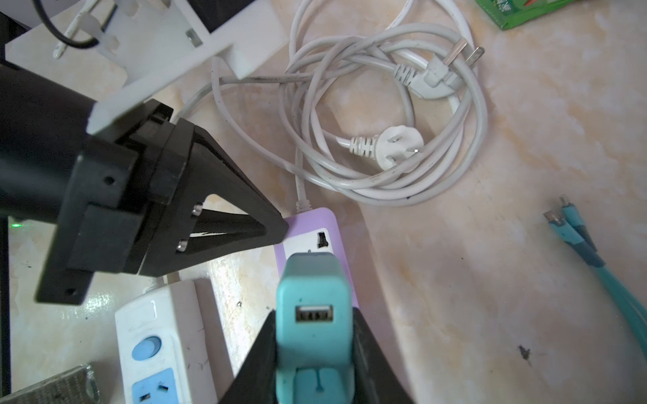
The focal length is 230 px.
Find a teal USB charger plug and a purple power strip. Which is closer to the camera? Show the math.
Teal USB charger plug: pixel (315, 371), depth: about 7.2 cm
Purple power strip: pixel (311, 221), depth: about 16.4 cm
Depths: 7.2 < 16.4
Closer to the camera: teal USB charger plug
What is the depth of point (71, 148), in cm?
8.8
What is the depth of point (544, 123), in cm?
18.1
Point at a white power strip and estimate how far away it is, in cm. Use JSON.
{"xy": [160, 329], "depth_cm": 16.5}
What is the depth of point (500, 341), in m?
0.15
